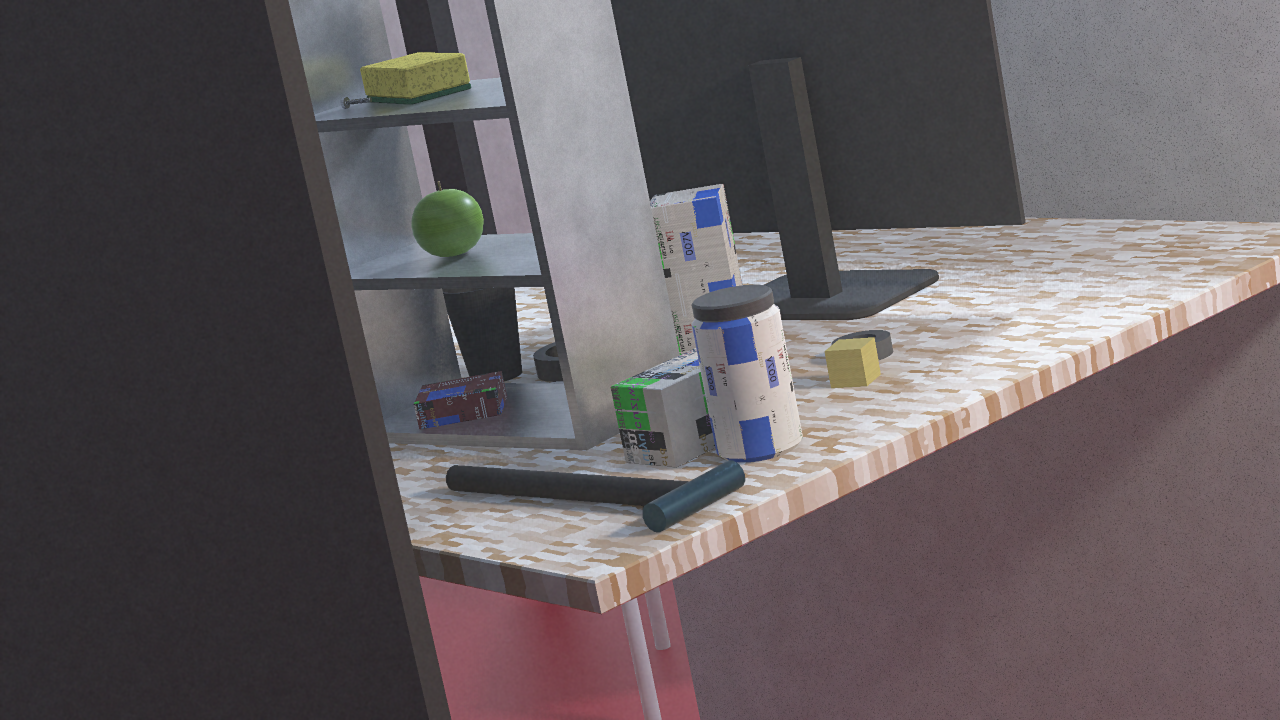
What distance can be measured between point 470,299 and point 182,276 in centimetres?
74.5

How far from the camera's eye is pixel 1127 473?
3069 millimetres

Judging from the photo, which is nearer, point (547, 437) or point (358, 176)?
point (547, 437)

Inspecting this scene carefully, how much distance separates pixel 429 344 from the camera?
2713 millimetres

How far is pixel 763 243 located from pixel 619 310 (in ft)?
2.53

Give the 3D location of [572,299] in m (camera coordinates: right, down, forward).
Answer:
(-0.065, -0.058, 2.418)

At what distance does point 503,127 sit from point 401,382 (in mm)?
3750

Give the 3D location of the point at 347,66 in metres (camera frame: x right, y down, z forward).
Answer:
(-0.305, -0.306, 2.616)

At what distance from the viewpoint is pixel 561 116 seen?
7.890ft

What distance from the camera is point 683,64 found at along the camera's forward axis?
2875mm

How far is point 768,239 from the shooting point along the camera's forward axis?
3234mm

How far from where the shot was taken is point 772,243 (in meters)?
3.21

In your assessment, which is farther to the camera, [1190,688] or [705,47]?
[1190,688]

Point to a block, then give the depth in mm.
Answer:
(852,362), 2464 mm

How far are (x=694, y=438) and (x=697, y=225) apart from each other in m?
0.28

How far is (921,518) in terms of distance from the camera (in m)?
3.37

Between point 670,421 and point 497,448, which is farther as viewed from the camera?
point 497,448

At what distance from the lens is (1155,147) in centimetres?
288.5
